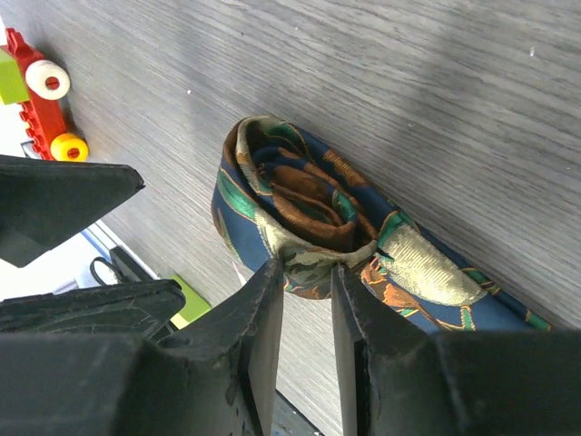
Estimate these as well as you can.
Of the two, the point at <256, 255> and the point at <220, 391>, which is closest to the camera?
the point at <220, 391>
delta depth the point at <284, 314> vs the point at <237, 190>?
approximately 0.113 m
how far away is the point at <113, 254> from the point at <192, 171>
approximately 0.227 m
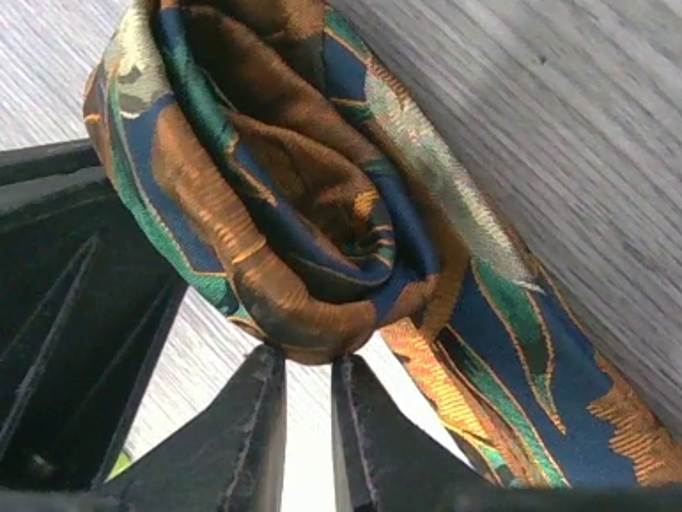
Of the two, the point at <298, 66> and the point at <440, 475>, which is closest to the camera?
the point at <440, 475>
delta depth the point at <82, 381> vs the point at <438, 473>?
approximately 0.062 m
how far away is the point at <298, 66> from the point at <438, 473>
approximately 0.079 m
